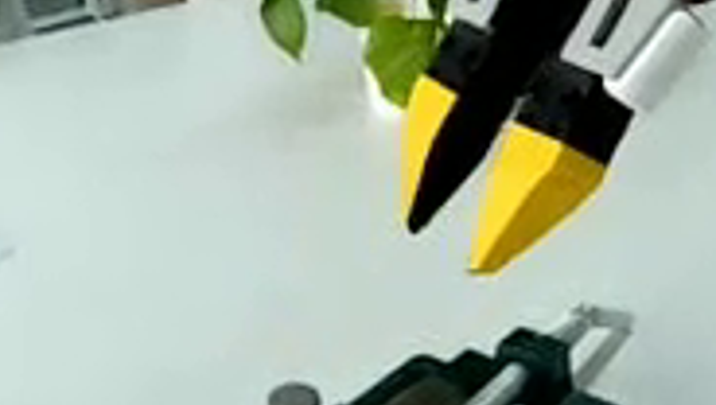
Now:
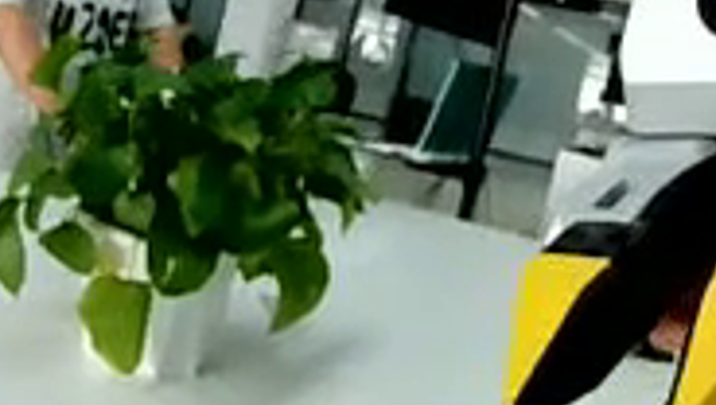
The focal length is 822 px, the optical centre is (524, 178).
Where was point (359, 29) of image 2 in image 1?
out of view
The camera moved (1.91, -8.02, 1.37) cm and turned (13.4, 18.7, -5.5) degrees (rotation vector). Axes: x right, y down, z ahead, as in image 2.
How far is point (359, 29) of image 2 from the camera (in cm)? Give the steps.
Match in image 1: out of view, so can't triangulate
Depth ≈ 534.0 cm
